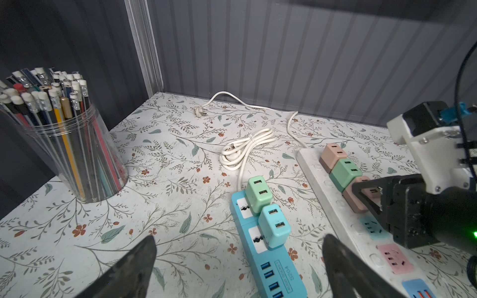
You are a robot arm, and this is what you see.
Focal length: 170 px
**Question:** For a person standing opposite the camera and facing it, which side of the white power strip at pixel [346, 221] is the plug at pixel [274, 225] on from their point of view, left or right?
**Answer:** right

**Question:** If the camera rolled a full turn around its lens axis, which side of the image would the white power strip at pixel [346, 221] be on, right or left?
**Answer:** right

